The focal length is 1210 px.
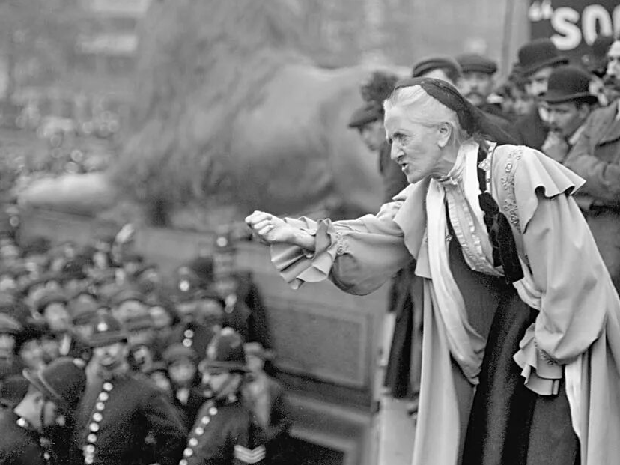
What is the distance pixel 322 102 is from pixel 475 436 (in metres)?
8.61

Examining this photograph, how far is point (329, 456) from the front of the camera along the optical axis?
30.3 feet

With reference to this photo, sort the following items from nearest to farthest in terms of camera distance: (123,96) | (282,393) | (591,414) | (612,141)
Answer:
(591,414), (612,141), (282,393), (123,96)

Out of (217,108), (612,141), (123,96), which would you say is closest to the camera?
(612,141)

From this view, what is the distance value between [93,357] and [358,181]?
18.3 ft

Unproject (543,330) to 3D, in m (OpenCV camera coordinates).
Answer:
(0.64, 0.27, 3.33)

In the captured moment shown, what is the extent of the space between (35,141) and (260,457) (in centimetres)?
2610

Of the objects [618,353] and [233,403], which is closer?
[618,353]

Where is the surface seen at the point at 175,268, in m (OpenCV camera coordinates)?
(-1.32, 0.35, 11.85)

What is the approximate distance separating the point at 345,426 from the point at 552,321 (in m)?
6.35

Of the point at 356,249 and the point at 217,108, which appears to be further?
the point at 217,108

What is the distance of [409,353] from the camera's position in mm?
6891

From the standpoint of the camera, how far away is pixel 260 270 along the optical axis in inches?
424

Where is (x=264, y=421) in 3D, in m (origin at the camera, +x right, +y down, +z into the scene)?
(-0.28, 1.17, 7.49)

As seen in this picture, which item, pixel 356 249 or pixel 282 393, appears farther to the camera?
pixel 282 393

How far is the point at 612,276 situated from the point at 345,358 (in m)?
5.14

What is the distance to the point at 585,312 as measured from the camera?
3.32 metres

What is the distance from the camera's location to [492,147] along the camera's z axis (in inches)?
137

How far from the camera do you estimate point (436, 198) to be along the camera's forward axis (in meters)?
3.58

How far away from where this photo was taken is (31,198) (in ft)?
48.0

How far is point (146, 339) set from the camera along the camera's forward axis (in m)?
6.95

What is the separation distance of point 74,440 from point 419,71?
8.39ft

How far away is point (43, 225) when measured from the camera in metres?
14.6
